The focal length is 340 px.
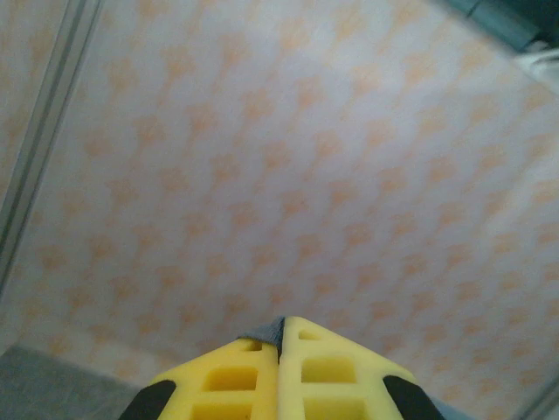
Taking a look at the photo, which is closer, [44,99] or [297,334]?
[297,334]

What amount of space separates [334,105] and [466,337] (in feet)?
1.955

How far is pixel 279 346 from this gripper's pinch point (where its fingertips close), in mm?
18

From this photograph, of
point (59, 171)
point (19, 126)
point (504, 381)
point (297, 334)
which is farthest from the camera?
point (504, 381)

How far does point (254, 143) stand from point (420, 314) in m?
0.508

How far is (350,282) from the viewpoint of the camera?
70.5cm

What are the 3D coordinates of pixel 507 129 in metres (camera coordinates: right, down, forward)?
(0.422, -0.149, 0.619)

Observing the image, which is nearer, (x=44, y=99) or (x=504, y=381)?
(x=44, y=99)

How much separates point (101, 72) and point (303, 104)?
1.097ft

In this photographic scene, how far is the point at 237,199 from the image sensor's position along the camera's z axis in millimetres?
636

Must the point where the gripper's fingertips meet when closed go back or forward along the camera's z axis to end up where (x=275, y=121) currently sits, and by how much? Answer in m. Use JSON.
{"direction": "forward", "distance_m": 0.500}

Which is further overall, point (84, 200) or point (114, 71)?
point (84, 200)

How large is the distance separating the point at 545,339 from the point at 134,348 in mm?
917

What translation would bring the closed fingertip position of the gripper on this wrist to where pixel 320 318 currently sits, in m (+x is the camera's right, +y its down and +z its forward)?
(0.094, 0.192, 0.635)

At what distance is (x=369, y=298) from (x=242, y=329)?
0.908 feet

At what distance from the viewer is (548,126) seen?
0.621 m

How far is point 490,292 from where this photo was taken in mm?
732

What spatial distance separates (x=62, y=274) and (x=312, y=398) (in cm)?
74.3

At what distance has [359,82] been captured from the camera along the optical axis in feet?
1.904

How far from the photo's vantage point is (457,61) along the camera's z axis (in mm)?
576

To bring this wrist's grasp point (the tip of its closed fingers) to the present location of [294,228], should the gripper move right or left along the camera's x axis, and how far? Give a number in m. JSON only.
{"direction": "right", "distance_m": 0.036}

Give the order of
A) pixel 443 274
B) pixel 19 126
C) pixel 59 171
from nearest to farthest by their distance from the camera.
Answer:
pixel 19 126 → pixel 59 171 → pixel 443 274

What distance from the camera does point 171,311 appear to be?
2.307ft

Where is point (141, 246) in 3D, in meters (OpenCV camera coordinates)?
(-0.256, 0.068, 0.654)

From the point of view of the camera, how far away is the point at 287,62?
564 mm

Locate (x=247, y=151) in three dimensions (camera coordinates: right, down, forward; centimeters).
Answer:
(-4.9, -10.4, 60.8)

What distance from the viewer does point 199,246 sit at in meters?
0.661
